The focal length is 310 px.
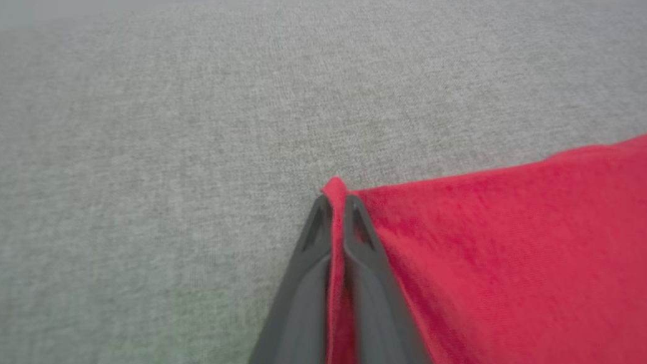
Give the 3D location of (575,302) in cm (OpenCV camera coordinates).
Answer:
(7.3, 3.5, 8.1)

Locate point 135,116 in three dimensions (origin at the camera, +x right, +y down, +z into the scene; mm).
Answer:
(-72, -25, 122)

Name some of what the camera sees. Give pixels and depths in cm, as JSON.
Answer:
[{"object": "garment", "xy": [541, 267], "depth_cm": 8.7}]

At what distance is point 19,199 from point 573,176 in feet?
0.627

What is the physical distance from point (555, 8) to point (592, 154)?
0.376ft

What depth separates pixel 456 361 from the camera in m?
0.076

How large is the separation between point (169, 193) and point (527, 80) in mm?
151

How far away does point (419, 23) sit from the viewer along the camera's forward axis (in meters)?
0.155

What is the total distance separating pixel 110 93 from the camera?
0.426ft

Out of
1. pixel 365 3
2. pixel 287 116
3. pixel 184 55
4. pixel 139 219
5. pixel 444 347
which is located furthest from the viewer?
pixel 365 3

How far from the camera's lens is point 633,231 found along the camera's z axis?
0.298 feet

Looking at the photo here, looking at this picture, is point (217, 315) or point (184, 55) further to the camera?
point (184, 55)

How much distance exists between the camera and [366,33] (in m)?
0.150

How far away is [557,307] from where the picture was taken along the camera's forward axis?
0.081 metres

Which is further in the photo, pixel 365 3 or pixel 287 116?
pixel 365 3

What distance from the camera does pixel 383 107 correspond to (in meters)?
0.121

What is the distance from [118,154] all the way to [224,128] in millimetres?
37

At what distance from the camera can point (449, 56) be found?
0.138m
